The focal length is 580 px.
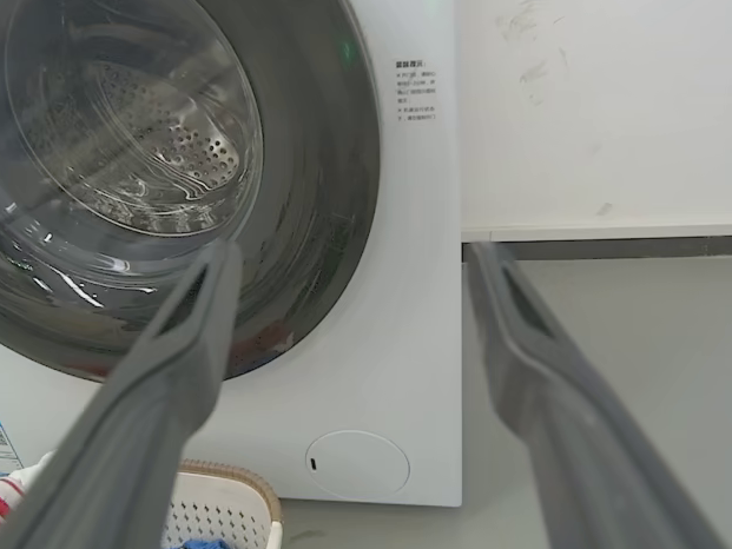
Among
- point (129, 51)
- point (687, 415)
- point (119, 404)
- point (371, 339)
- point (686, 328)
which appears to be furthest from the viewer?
point (686, 328)

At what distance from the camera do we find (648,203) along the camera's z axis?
3.568 feet

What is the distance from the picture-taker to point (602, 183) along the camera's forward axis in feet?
3.537

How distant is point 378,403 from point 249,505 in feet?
0.527

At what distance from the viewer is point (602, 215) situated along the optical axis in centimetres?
111.0

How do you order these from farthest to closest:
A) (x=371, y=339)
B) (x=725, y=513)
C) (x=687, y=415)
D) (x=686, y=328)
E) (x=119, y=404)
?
1. (x=686, y=328)
2. (x=687, y=415)
3. (x=725, y=513)
4. (x=371, y=339)
5. (x=119, y=404)

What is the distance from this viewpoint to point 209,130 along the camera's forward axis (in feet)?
1.677

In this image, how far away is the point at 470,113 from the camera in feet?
3.385

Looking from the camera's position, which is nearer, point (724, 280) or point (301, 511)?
point (301, 511)

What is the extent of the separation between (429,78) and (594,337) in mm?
664

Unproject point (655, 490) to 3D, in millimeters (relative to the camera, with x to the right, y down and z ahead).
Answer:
(32, 24, 67)

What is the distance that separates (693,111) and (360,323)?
2.597 ft

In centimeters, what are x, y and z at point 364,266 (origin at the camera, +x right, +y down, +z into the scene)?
(-0.2, -0.7, 51.7)

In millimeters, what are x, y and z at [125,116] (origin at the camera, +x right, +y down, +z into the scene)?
(-219, -144, 511)

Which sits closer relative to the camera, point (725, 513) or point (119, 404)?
point (119, 404)

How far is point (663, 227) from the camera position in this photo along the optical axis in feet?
3.610

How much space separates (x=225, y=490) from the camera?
59.0cm

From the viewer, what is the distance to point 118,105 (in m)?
0.505

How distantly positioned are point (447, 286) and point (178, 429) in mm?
446

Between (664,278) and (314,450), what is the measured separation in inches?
29.79

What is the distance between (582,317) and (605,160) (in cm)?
29.1

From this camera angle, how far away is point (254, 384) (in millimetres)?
602

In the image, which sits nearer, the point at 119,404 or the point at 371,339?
the point at 119,404
